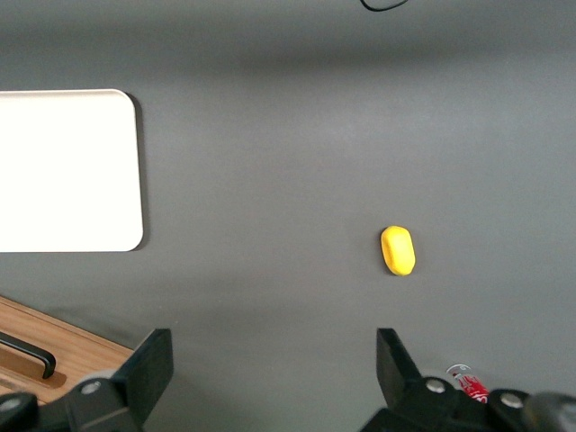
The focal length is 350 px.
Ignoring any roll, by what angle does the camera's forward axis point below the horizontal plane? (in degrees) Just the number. 83
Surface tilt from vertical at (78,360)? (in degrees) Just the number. 24
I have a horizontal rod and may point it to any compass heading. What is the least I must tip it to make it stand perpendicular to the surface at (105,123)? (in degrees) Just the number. 90
